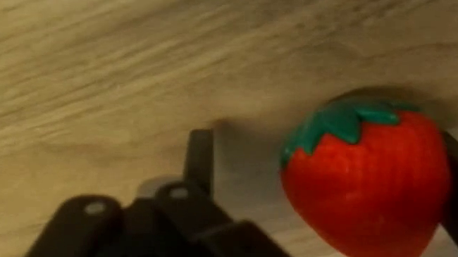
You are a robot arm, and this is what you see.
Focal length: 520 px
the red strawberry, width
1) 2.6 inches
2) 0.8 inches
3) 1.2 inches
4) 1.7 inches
4
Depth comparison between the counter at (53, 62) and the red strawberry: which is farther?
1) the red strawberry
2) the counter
2
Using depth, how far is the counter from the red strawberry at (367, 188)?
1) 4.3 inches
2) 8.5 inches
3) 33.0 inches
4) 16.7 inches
1
